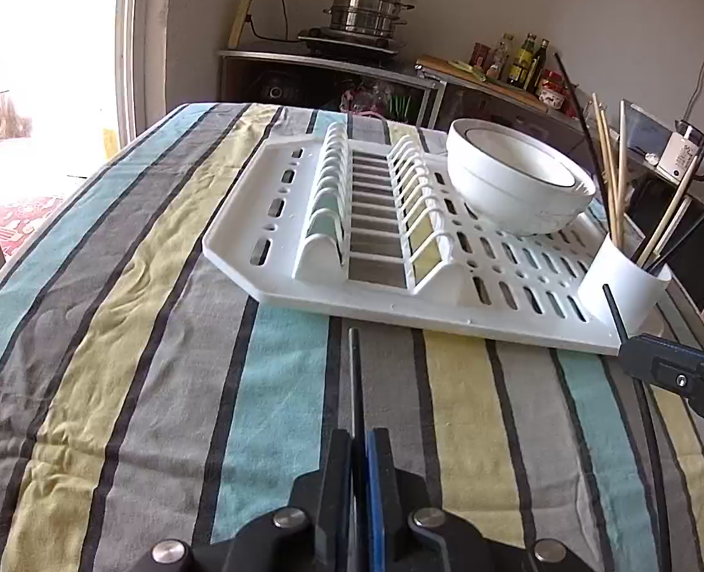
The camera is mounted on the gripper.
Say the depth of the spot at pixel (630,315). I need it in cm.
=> 25.8 centimetres
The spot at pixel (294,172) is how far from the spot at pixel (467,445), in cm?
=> 29.1 centimetres
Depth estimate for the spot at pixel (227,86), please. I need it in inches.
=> 48.5 inches
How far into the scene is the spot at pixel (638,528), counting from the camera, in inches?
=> 6.0 inches
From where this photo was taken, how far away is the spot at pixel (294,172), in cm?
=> 36.9 centimetres
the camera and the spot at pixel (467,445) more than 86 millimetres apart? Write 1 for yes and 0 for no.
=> 1
